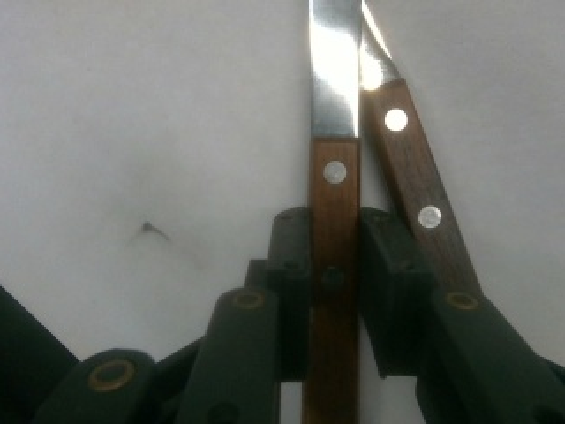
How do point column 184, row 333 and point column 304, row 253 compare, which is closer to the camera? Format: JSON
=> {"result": "point column 304, row 253"}
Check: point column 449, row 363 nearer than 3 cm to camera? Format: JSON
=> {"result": false}
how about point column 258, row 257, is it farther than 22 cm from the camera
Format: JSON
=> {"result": false}
